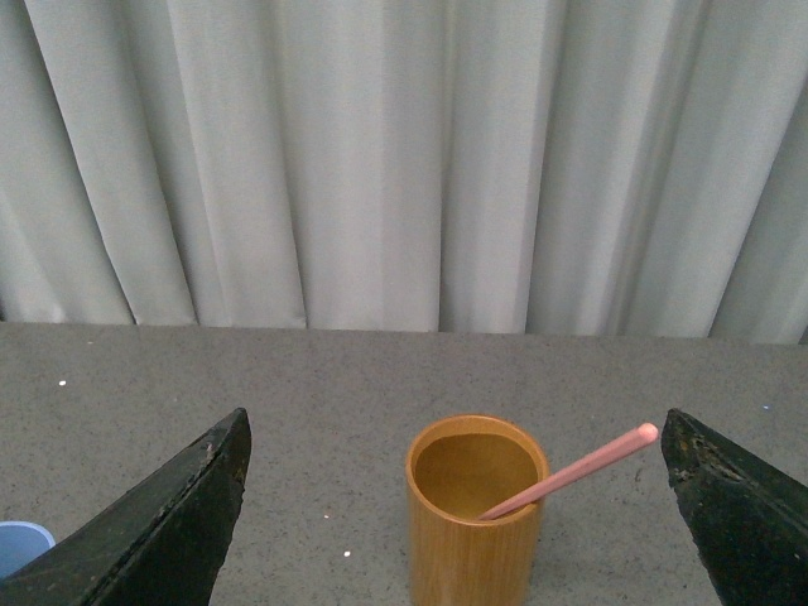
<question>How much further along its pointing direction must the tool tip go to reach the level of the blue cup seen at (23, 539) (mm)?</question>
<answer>98 millimeters</answer>
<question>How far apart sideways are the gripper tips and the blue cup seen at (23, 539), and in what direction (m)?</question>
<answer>0.219 meters left</answer>
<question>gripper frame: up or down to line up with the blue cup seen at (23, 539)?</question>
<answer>down</answer>
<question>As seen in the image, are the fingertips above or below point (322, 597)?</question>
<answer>above</answer>
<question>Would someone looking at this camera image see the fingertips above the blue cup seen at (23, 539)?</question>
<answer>yes</answer>
